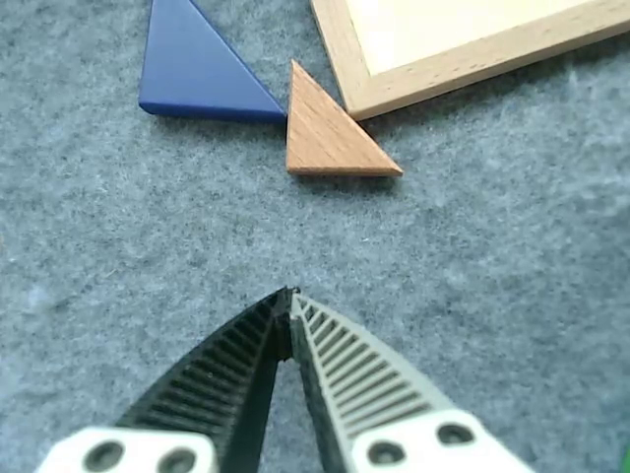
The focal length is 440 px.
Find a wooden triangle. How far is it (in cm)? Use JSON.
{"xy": [325, 138], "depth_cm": 13.0}
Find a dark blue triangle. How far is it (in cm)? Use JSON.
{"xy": [198, 69], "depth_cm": 13.7}
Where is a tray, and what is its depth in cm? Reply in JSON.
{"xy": [463, 44], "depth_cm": 12.8}
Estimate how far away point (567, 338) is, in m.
0.12
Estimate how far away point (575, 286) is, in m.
0.13
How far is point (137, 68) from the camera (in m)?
0.15
